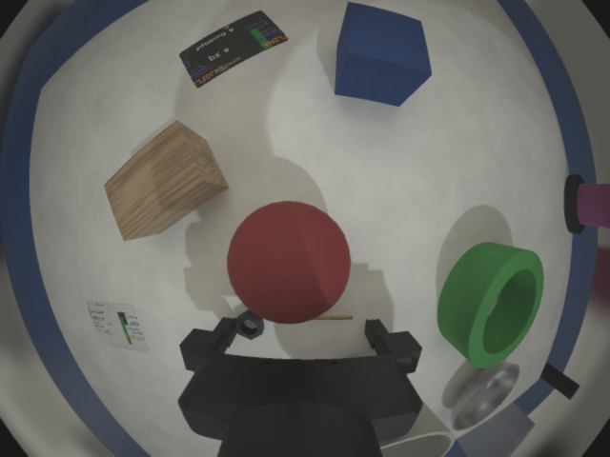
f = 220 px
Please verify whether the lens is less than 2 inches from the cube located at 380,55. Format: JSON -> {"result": false}
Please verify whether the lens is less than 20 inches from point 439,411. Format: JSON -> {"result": true}
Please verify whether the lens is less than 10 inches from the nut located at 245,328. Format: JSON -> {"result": true}
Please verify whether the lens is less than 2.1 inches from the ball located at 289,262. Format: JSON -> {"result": false}
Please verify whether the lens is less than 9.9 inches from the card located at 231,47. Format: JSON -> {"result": true}
